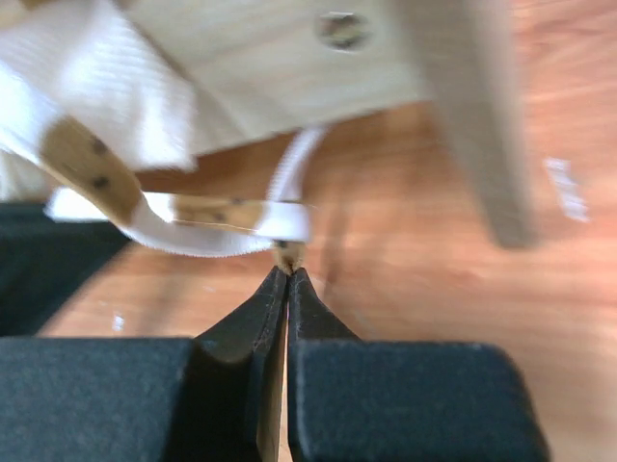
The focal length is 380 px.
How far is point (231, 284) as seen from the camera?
0.201 meters

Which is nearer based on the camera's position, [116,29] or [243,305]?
[116,29]

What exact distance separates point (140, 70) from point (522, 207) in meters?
0.105

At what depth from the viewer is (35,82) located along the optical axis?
75 mm

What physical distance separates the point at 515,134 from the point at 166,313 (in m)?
0.201

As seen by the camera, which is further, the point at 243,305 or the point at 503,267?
the point at 503,267

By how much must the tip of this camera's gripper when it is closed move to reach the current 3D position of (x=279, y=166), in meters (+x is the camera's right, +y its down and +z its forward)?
(-0.009, -0.056, 0.068)

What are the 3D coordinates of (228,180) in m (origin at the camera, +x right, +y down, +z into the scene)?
(-0.049, -0.030, 0.238)

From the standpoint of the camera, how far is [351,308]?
0.521 feet

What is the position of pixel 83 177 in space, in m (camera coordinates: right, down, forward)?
(-0.046, -0.010, 0.076)

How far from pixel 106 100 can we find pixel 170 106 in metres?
0.014

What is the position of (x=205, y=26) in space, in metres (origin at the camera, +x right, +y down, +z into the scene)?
(-0.022, -0.045, 0.082)

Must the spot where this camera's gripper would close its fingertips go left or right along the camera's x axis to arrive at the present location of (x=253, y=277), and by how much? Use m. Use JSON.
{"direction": "left", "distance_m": 0.021}

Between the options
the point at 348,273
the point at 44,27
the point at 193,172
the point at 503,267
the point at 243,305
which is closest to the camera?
the point at 44,27

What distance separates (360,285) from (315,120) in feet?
0.265

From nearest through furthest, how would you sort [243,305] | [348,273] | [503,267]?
[243,305] → [503,267] → [348,273]

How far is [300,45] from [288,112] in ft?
0.075

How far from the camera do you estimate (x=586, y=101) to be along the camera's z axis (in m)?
0.141

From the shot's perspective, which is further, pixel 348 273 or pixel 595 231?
pixel 348 273

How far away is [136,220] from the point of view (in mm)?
98

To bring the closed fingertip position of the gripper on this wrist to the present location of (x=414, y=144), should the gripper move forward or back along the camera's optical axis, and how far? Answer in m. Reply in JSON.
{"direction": "forward", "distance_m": 0.026}

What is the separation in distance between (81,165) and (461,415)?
0.258 ft

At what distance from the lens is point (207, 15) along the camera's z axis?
0.261 feet

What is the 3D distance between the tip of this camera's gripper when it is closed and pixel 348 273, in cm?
3.1

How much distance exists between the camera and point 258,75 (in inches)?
3.67

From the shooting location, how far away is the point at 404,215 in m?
0.163

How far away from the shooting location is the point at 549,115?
14.7 cm
